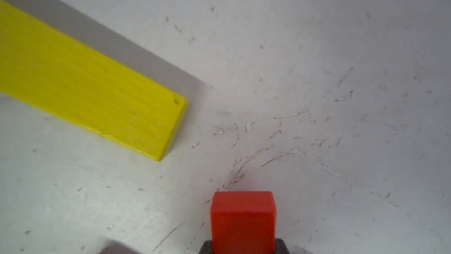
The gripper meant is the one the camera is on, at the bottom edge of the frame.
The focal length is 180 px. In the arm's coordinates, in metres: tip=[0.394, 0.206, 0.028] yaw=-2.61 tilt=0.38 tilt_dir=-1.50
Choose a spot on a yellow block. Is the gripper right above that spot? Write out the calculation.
Yellow block: at (44, 68)
Where the gripper would land: (242, 251)
Offset right in the image ≈ -0.076 m
Offset up in the image ≈ 0.080 m
Image right, in the arm's axes = (cos(yaw), sin(yaw)) = (cos(-2.61), sin(-2.61)) = (-0.862, -0.507)
Image up, in the arm's axes = (-sin(yaw), cos(yaw)) = (0.507, -0.862)
Move = offset right × image right + offset up × image up = -0.076 × (-0.862, -0.507) + 0.080 × (0.507, -0.862) = (0.106, -0.030) m
Target = tip + move = (0.394, 0.206) + (0.106, -0.030) = (0.500, 0.176) m
Distance to move = √(0.106² + (-0.030)²) = 0.110 m
Lined up (within 0.02 m)? 0.110 ≥ 0.02, so no
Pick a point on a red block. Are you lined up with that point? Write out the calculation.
Red block: at (243, 212)
Where the gripper would land: (242, 251)
Offset right in the image ≈ -0.003 m
Offset up in the image ≈ 0.027 m
Image right, in the arm's axes = (cos(yaw), sin(yaw)) = (cos(-2.61), sin(-2.61)) = (-0.862, -0.507)
Image up, in the arm's axes = (-sin(yaw), cos(yaw)) = (0.507, -0.862)
Move = offset right × image right + offset up × image up = -0.003 × (-0.862, -0.507) + 0.027 × (0.507, -0.862) = (0.016, -0.022) m
Target = tip + move = (0.394, 0.206) + (0.016, -0.022) = (0.410, 0.184) m
Distance to move = √(0.016² + (-0.022)²) = 0.027 m
Lined up (within 0.02 m)? 0.027 ≥ 0.02, so no
